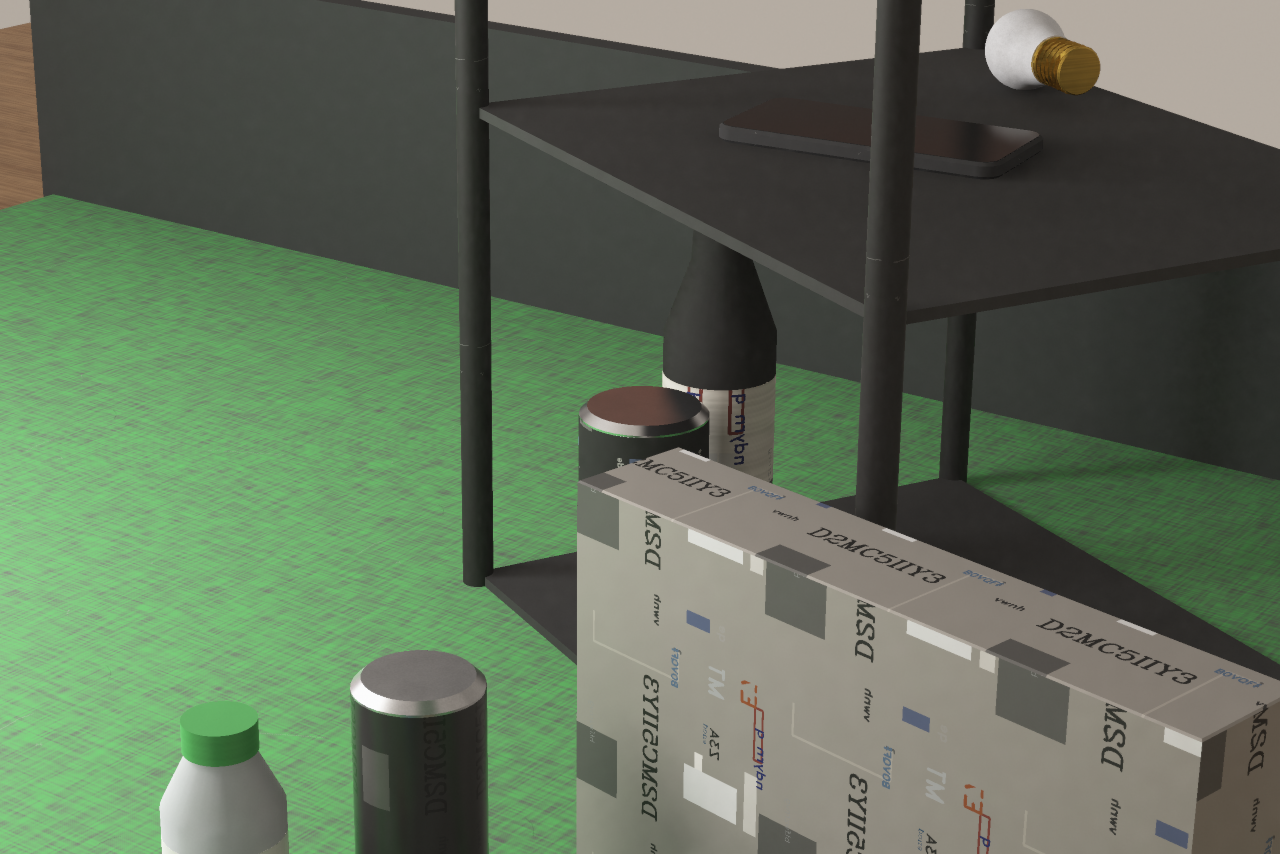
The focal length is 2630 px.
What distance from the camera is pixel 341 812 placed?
1.190m

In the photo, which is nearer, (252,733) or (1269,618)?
(252,733)

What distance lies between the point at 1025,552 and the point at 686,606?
484 millimetres

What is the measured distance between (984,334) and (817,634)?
2.399ft

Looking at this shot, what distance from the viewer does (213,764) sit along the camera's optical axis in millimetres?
1005

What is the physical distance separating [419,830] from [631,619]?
0.388 feet

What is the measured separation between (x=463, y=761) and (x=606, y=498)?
118mm

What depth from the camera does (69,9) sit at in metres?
2.067

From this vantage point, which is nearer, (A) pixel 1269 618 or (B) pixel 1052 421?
(A) pixel 1269 618

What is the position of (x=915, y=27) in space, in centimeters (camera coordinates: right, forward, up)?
(10.3, 97.8, 14.9)

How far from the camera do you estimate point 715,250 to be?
1.355 metres

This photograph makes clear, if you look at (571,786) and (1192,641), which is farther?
(1192,641)

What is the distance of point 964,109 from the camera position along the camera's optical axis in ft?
4.390

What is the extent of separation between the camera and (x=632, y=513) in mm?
1030

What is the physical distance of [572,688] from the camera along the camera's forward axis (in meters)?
1.310

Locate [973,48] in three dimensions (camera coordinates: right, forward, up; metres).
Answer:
(0.187, 1.470, 0.212)

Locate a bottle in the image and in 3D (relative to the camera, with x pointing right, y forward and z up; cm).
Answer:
(223, 787), at (-16.0, 100.7, -13.8)

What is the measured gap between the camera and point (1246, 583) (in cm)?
143.9
